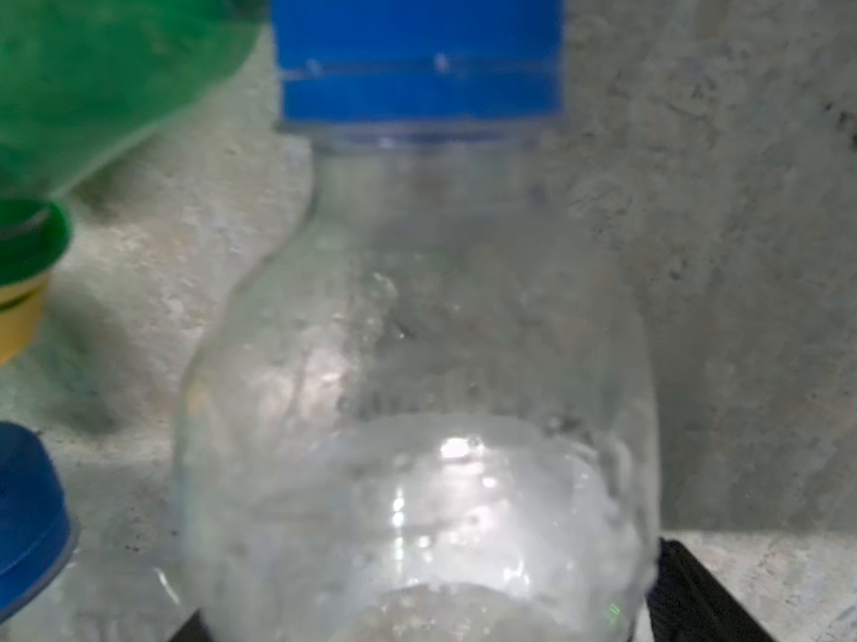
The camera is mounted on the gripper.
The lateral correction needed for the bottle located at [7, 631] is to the left.
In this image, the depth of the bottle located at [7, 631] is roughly 8.8 cm.
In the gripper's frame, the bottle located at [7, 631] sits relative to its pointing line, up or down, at 0.3 cm down.
